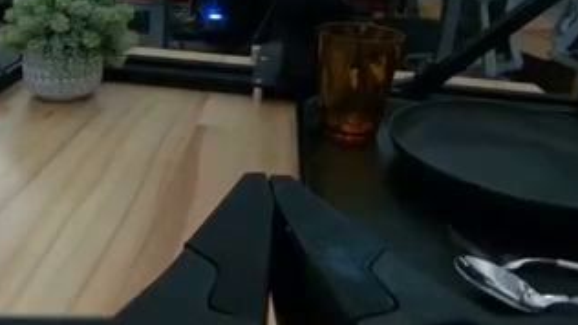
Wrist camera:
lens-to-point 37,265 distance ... 16 inches
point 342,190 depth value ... 22 inches
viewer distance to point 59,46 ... 25 inches
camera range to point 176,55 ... 34 inches
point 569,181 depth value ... 25 inches
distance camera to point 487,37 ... 29 inches
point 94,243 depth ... 17 inches
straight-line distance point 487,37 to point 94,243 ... 21 inches
